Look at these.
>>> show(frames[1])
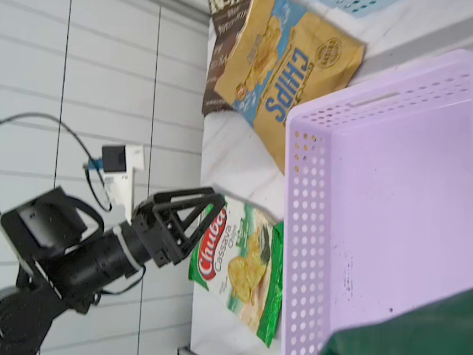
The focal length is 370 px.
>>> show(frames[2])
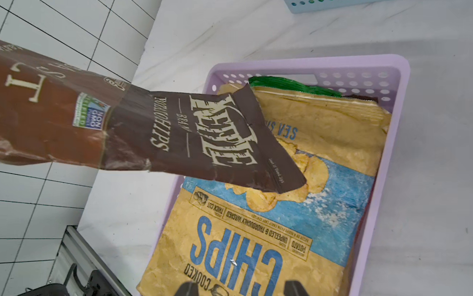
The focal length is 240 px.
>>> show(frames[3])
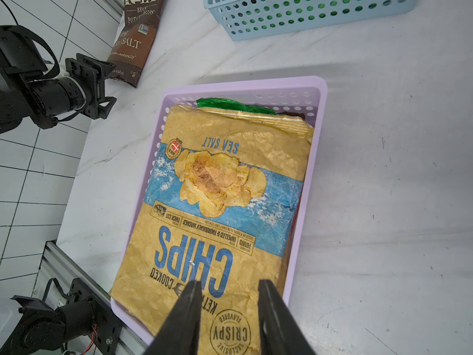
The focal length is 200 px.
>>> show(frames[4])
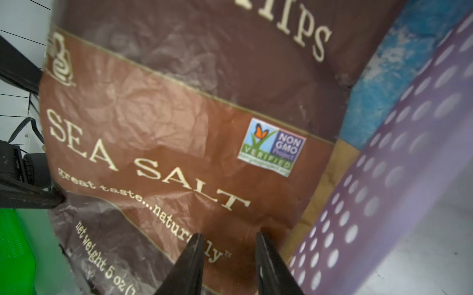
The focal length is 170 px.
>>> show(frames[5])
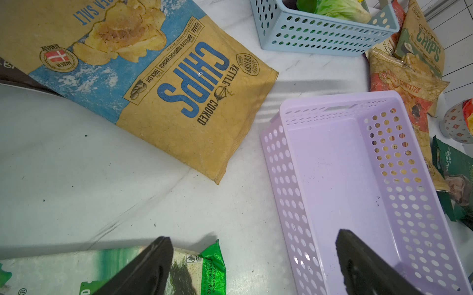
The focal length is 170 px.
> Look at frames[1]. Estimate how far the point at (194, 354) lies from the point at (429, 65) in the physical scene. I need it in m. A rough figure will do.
0.74 meters
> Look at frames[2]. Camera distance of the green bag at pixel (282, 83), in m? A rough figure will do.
0.31 meters
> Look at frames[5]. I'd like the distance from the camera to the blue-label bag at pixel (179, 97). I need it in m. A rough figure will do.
0.21 meters
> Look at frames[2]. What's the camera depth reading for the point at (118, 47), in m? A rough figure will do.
0.70 meters
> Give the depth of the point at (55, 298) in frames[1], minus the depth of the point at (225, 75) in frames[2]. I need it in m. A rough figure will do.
0.09 meters
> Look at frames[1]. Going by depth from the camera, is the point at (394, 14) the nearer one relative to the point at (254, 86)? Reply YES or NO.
YES
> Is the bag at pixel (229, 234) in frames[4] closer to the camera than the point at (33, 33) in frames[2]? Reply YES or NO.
YES
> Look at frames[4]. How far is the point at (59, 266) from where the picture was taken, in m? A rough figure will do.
0.39 meters
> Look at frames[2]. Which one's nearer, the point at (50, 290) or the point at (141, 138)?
the point at (141, 138)
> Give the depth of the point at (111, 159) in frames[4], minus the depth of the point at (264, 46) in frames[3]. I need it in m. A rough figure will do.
-0.27 meters
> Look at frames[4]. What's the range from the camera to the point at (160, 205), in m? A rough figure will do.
0.10 meters
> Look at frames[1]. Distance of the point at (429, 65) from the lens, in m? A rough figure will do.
0.32 meters
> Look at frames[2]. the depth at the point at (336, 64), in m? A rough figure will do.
0.26 meters
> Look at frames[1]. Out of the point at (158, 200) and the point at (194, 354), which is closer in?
the point at (158, 200)
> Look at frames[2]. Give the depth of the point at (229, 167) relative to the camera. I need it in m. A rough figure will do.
0.17 meters
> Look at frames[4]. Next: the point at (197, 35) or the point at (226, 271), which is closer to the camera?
the point at (197, 35)
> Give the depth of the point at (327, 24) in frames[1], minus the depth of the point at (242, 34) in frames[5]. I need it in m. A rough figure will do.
0.26 meters
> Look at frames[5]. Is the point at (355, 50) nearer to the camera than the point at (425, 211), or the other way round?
the point at (425, 211)
